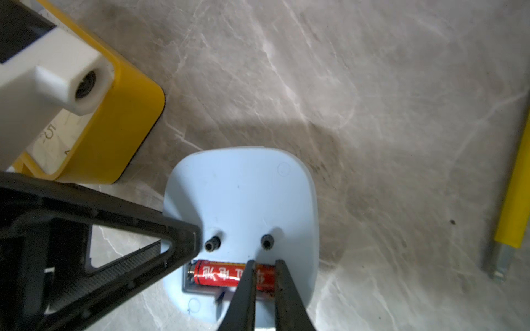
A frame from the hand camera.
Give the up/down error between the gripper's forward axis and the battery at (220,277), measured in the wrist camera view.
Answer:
0.7 cm down
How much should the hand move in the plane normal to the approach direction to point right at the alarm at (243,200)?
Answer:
1.2 cm to the left and 2.6 cm up
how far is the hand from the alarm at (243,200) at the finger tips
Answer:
Approx. 3.5 cm
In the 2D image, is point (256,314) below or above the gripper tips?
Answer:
Below
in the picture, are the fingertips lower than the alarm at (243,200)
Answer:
Yes
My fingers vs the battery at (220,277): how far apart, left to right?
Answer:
2.4 cm to the left
